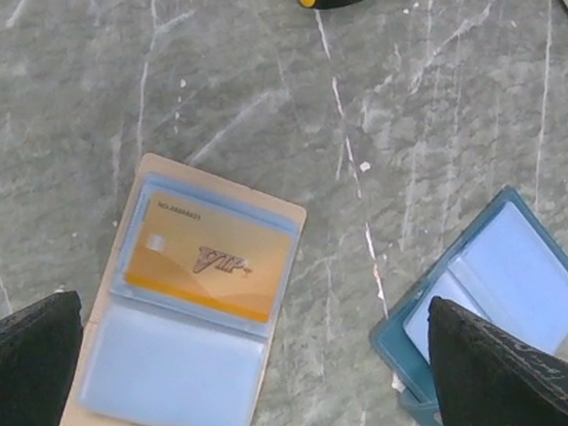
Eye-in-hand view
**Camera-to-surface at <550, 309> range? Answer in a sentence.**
In this image, the depth of the surface at <550, 309> is roughly 16.3 in.

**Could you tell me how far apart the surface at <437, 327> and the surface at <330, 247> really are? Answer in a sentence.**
Measured point to point, the surface at <437, 327> and the surface at <330, 247> are 9.6 in apart.

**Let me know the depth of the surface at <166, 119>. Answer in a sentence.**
Seen from the camera, the surface at <166, 119> lies at a depth of 14.2 in.

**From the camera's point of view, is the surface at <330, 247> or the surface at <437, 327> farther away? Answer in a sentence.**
Comparing the surface at <437, 327> with the surface at <330, 247>, the object at greater depth is the surface at <330, 247>.

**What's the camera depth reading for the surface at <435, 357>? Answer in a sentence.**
The surface at <435, 357> has a depth from the camera of 5.5 in.

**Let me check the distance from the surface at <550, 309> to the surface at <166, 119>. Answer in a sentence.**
A string stretched from the surface at <550, 309> to the surface at <166, 119> would measure 11.3 in.

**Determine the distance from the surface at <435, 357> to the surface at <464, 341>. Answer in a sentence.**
The distance from the surface at <435, 357> to the surface at <464, 341> is 0.8 in.

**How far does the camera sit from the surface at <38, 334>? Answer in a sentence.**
The picture puts the surface at <38, 334> at a depth of 4.8 in.

